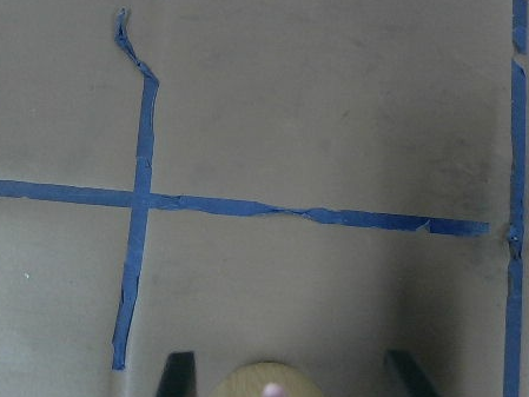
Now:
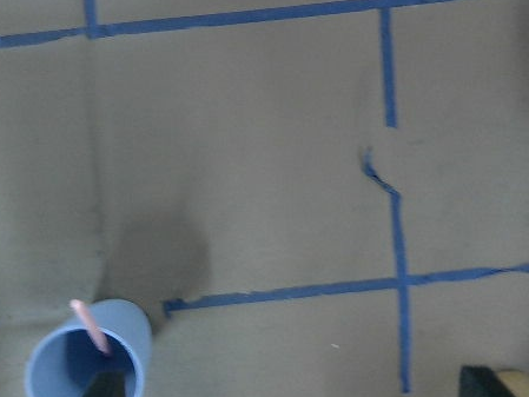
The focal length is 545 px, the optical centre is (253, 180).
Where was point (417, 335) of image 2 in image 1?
[149, 282]
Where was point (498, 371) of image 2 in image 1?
[258, 360]
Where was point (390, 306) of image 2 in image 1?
[117, 233]
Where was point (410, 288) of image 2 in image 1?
[150, 211]
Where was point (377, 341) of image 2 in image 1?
[89, 280]
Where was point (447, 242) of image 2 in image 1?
[212, 156]
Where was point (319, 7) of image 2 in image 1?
out of view
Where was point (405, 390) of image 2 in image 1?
[119, 365]
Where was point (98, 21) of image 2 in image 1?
out of view
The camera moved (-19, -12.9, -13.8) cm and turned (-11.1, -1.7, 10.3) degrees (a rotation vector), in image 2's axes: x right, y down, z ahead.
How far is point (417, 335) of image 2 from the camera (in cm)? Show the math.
Same point in image 1: (149, 282)
Lens distortion: small
Without the rotation = (149, 282) rotated by (11.1, 1.7, -10.3) degrees = (178, 191)
Disparity in x = 178 - 417 = -239 px
Pixels from centre = 178 - 253 = -75 px
Depth = (focal length * move right - pixels from centre * move ahead) / disparity = (545 * (-19) - (-75) * (-13.8)) / (-239) = (-10355 - 1035) / (-239) = -11390 / (-239) = 47.7 cm
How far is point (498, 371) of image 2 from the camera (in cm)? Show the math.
Same point in image 1: (258, 360)
Lens distortion: small
Without the rotation = (258, 360) rotated by (11.1, 1.7, -10.3) degrees = (295, 244)
Disparity in x = 295 - 498 = -203 px
Pixels from centre = 295 - 253 = 42 px
Depth = (focal length * move right - pixels from centre * move ahead) / disparity = (545 * (-19) - 42 * (-13.8)) / (-203) = (-10355 - (-579.6)) / (-203) = -9775.4 / (-203) = 48.2 cm
